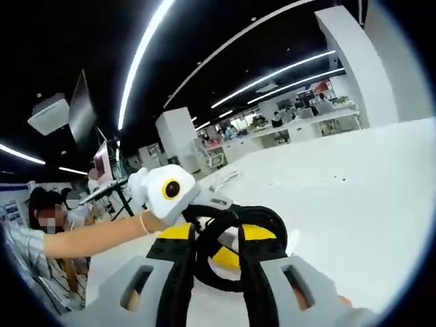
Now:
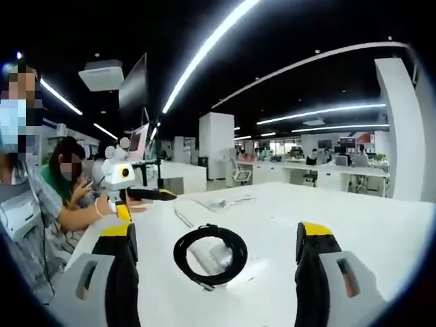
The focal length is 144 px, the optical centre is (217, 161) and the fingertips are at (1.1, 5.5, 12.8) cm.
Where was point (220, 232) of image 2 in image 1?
[239, 216]
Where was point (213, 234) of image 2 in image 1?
[234, 224]
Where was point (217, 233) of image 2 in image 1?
[236, 219]
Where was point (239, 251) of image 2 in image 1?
[271, 223]
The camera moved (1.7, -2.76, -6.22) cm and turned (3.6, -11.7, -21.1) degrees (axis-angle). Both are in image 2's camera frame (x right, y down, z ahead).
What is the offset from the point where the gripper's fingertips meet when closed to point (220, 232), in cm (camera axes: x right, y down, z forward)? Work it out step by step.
Match in image 1: (239, 216)
Lens distortion: small
Without the rotation = (239, 216) rotated by (-3.6, 11.7, 21.1) degrees = (246, 239)
Parallax in x = 246 - 220 = 26 px
Pixels from centre = 246 - 217 = 29 px
Depth = (focal length · move right - pixels from centre · move ahead) / parallax = (144 · 1.7 - 29 · (-6.22)) / 26 = (244.8 - (-180.38)) / 26 = 425.18 / 26 = 16.4 cm
Right of the camera ≈ 0.4 cm
Down from the camera ≈ 8.9 cm
Offset = (right, down, depth) - fingertips = (0.4, 8.9, 16.4) - (1.1, 5.5, 12.8) = (-0.7, 3.4, 3.6) cm
If I closed now, would that point be between the fingertips? no
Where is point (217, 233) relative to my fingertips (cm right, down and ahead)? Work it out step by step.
Match in image 1: (236, 219)
Lens distortion: small
Without the rotation = (236, 219) rotated by (-3.6, 11.7, 21.1) degrees = (242, 241)
Parallax in x = 242 - 217 = 25 px
Pixels from centre = 242 - 217 = 25 px
Depth = (focal length · move right - pixels from centre · move ahead) / parallax = (144 · 1.7 - 25 · (-6.22)) / 25 = (244.8 - (-155.5)) / 25 = 400.3 / 25 = 16.0 cm
Right of the camera ≈ 0.0 cm
Down from the camera ≈ 8.7 cm
Offset = (right, down, depth) - fingertips = (0.0, 8.7, 16.0) - (1.1, 5.5, 12.8) = (-1.1, 3.2, 3.2) cm
If I closed now, would that point be between the fingertips? no
